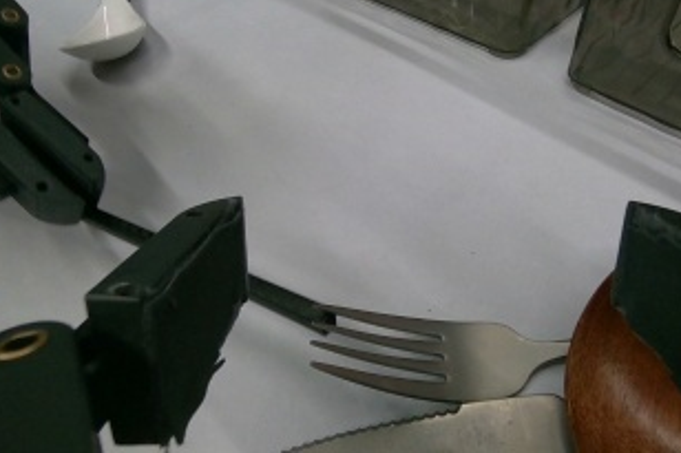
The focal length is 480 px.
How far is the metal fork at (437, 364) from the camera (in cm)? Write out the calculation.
Real span ≈ 2.2 cm
Endpoints: (434, 398), (442, 321)
Span in pixels = √((442 - 434)² + (398 - 321)²) = 77 px
Distance from the camera = focal length · real span / span in pixels = 480 · 2.2 / 77 = 13.7 cm
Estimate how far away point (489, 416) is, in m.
0.125
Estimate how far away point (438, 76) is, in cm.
22.7
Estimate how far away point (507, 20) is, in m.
0.218
